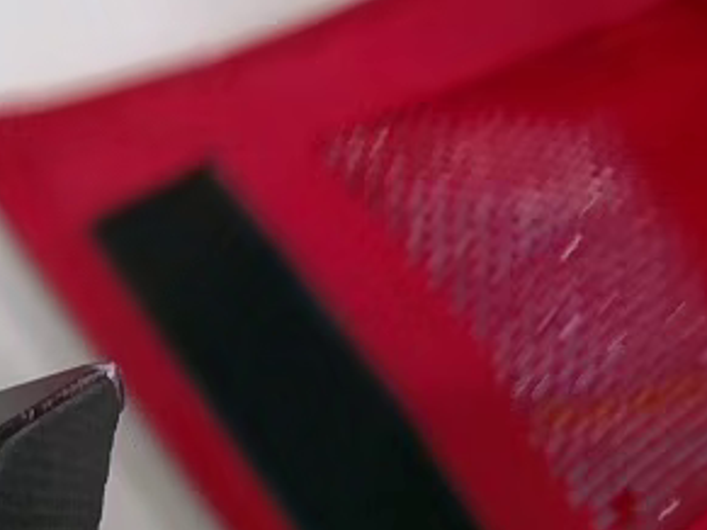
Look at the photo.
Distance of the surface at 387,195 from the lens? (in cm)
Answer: 17.2 cm
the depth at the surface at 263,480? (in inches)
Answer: 5.4 in
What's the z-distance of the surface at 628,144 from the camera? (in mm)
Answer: 198 mm
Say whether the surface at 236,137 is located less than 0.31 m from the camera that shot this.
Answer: yes
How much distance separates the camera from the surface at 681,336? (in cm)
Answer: 17.1 cm
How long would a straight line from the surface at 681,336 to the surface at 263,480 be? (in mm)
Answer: 82 mm
